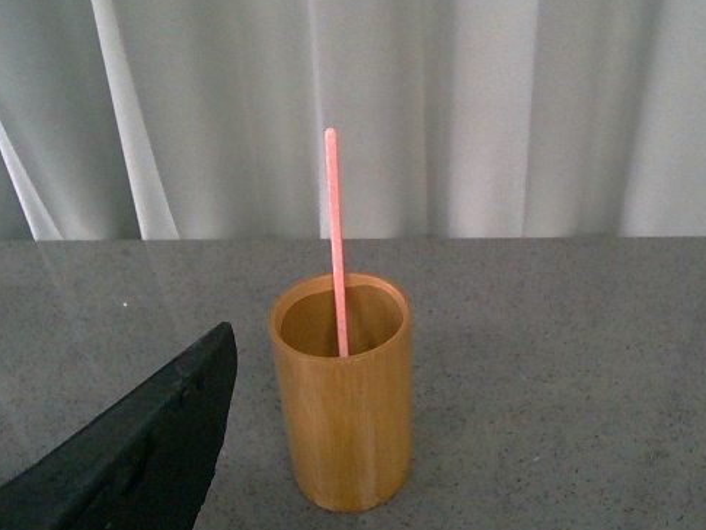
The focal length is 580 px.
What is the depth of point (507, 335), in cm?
51.3
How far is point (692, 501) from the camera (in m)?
0.375
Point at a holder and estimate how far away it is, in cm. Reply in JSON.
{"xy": [341, 401], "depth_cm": 31.9}
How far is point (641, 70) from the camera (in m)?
0.575
